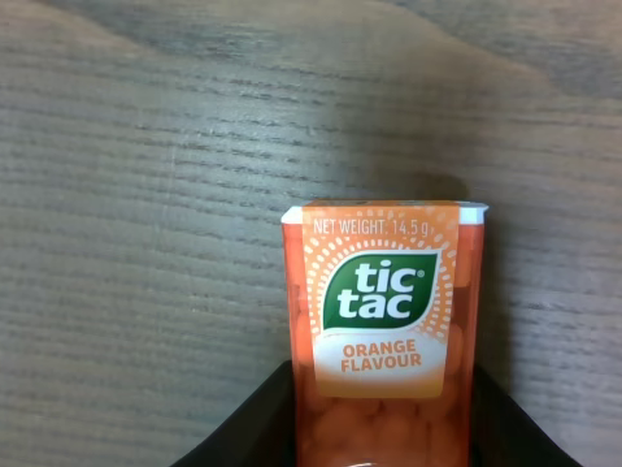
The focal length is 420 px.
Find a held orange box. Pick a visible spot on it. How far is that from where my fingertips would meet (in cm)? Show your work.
Where the fingertips would meet: at (375, 391), depth ≈ 9.6 cm
Held orange box: at (383, 324), depth ≈ 7.5 cm
Ahead = object depth - fingertip depth = 7.5 - 9.6 = -2.1 cm
Right of the fingertips ≈ 0.1 cm
Down from the fingertips ≈ -2.0 cm
Straight-line distance = √(ahead² + right² + down²) = √((-2.1)² + 0.1² + (-2.0)²) = 2.9 cm
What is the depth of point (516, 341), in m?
0.097
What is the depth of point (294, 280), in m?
0.076
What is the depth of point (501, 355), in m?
0.097
